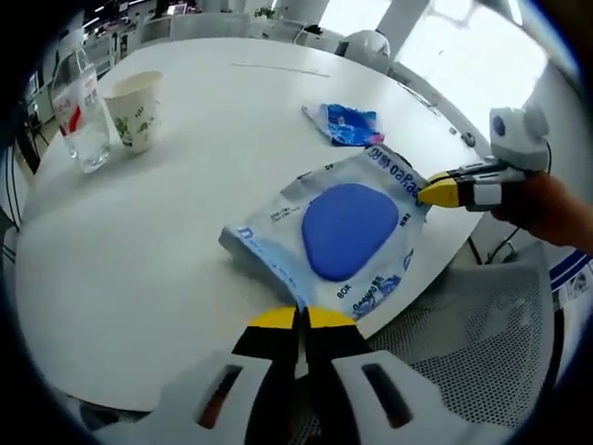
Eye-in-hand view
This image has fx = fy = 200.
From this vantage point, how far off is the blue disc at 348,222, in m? 0.165
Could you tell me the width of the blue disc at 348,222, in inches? 2.8
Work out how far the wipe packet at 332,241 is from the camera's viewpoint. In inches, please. 6.0
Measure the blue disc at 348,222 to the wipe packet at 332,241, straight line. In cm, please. 2.5
